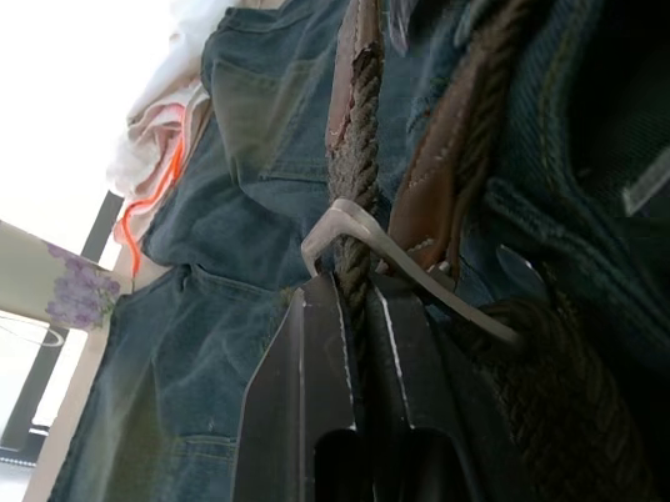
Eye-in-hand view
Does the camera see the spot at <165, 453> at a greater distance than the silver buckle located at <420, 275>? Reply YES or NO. YES
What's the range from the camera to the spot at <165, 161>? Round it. Somewhere near 54 centimetres.
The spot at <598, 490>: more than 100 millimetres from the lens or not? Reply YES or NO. NO
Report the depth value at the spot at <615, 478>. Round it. Its depth is about 8 centimetres.
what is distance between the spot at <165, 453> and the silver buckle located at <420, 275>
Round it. The distance is about 22 centimetres.
